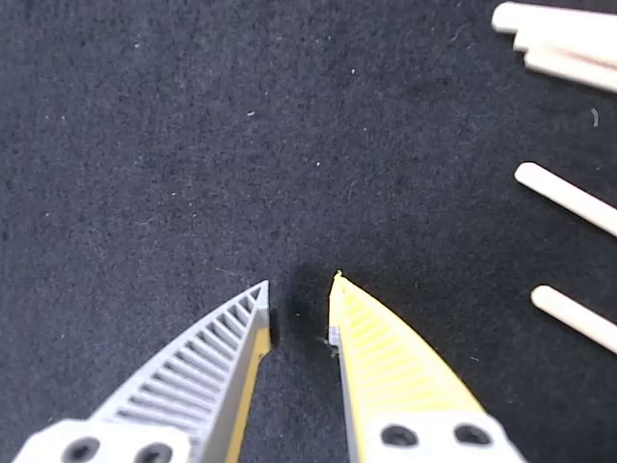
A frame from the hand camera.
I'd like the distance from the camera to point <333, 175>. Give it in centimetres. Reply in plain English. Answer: Point <333, 175> lies at roughly 12.2 centimetres from the camera.
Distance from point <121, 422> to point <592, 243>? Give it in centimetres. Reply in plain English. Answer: The distance separating point <592, 243> and point <121, 422> is roughly 11.5 centimetres.
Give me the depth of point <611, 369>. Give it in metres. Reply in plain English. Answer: From where the picture was taken, point <611, 369> is about 0.112 metres away.
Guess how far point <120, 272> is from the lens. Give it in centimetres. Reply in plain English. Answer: Point <120, 272> has a depth from the camera of 13.2 centimetres.
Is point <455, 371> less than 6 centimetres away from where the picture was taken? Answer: No.
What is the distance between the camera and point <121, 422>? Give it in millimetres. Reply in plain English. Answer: The z-distance from the camera to point <121, 422> is 76 millimetres.
